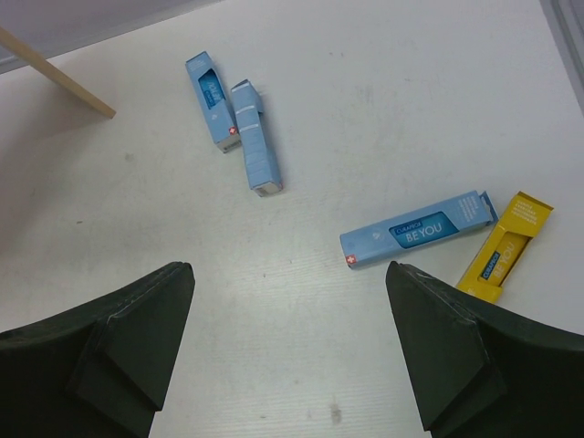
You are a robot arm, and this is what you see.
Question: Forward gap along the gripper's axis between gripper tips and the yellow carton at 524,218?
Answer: Roughly 153 millimeters.

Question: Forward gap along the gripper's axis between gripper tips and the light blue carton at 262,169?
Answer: Roughly 261 millimeters.

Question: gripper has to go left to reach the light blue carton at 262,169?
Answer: Yes

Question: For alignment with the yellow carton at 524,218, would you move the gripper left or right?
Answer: From what I can see, right.

